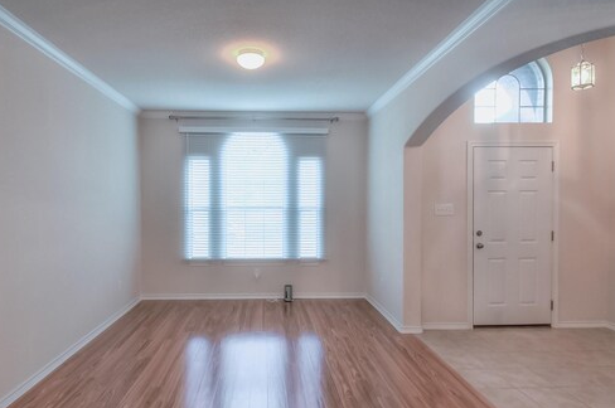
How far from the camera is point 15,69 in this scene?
7.71 feet

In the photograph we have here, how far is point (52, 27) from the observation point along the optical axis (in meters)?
2.43

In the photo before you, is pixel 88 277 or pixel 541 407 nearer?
pixel 541 407

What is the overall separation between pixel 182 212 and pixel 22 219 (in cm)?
246

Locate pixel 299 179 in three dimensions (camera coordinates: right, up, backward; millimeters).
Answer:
(-138, 351, -5002)

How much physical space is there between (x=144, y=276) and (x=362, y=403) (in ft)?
12.1

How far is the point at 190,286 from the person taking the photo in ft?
15.9

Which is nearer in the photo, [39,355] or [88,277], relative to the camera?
[39,355]

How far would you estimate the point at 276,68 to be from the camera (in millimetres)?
3323

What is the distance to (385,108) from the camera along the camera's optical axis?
4.39 m

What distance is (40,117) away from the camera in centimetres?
263

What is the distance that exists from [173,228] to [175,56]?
2.60m

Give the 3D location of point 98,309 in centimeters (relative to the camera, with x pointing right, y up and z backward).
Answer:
(-227, -115, -353)

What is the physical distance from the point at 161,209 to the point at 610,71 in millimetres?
5675

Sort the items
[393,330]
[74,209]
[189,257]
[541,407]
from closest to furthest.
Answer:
[541,407]
[74,209]
[393,330]
[189,257]

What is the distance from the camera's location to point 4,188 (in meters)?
2.21

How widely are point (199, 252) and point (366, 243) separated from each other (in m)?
2.44

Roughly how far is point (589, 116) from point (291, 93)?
3.34 meters

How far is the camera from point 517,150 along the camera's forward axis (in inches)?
158

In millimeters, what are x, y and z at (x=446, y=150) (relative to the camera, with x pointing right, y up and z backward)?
(1545, 593, -3965)

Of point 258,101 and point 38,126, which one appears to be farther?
point 258,101

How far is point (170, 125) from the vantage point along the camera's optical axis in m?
4.84

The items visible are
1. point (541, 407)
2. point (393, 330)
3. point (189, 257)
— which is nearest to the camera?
point (541, 407)
